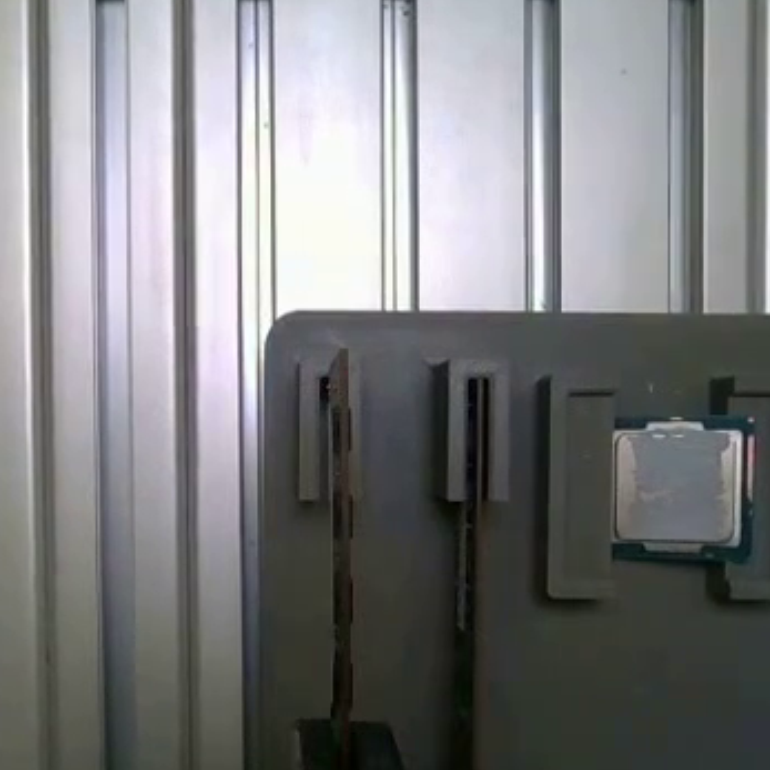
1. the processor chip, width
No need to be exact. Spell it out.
Three centimetres
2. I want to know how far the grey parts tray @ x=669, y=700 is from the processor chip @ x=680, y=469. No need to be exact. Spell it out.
Six centimetres
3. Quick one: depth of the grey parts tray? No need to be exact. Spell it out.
Twenty-three centimetres
